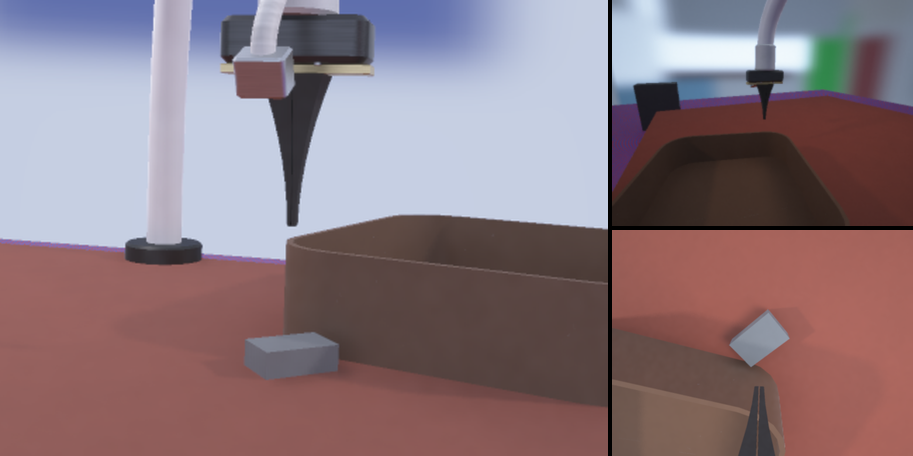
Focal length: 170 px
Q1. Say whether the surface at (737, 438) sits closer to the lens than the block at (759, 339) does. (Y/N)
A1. N

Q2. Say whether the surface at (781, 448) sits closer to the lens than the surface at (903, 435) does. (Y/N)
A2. Y

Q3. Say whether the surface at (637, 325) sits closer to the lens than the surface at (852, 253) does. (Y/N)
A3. N

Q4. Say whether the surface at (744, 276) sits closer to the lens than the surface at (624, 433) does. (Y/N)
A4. Y

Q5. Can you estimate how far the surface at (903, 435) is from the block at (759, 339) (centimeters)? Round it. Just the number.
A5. 26

